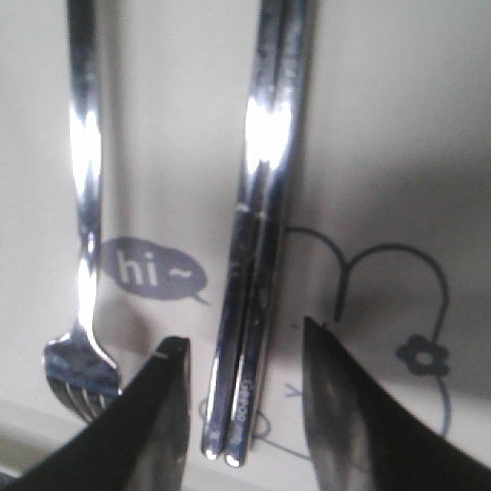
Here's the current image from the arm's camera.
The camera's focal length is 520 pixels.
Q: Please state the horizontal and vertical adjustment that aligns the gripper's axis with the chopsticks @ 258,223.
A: 2 mm to the right / 30 mm up
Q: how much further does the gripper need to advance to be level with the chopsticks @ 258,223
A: 17 mm
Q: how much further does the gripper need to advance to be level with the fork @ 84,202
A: 30 mm
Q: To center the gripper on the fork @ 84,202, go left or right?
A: Left
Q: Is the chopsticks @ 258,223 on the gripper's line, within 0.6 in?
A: No
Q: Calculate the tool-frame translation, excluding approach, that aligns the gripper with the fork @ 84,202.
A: 43 mm to the left / 31 mm up
